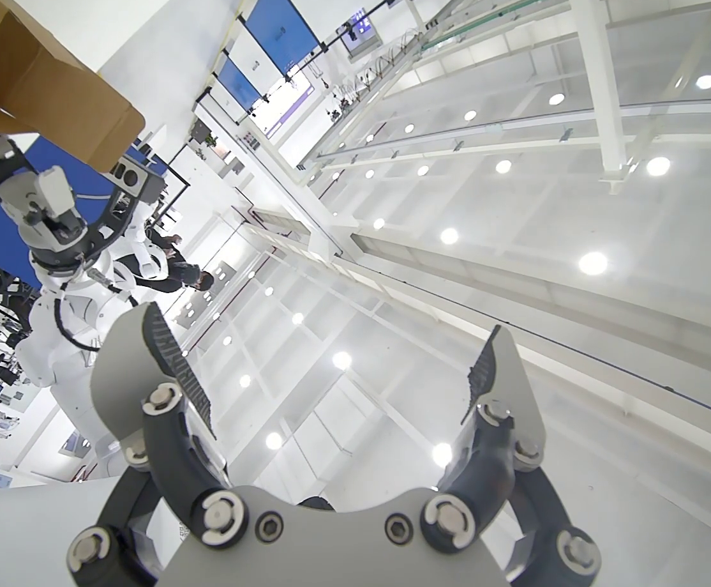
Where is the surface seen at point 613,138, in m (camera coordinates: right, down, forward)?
(2.275, -1.371, 2.776)

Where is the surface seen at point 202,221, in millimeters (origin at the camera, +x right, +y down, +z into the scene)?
(-4081, -1932, 7921)

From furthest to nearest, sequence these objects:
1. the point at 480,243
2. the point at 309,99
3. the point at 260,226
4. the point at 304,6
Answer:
the point at 260,226, the point at 309,99, the point at 480,243, the point at 304,6

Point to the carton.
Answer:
(30, 66)

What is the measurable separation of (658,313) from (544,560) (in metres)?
4.124

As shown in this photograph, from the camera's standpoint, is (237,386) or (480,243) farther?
(237,386)

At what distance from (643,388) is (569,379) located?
705mm

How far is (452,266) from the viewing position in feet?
17.662

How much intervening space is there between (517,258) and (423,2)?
4777mm

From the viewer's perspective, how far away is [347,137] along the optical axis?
7.899 m

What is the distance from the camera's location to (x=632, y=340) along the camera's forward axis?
336.4cm

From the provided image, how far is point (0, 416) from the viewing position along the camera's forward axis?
17.002ft

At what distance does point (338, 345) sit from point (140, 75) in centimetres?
487.7

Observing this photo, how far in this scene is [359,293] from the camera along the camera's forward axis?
267.54 inches

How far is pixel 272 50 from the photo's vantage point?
4.433m

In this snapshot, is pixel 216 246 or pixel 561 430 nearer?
pixel 561 430

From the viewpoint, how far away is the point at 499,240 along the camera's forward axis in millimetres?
4523

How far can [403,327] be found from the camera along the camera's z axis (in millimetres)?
5670
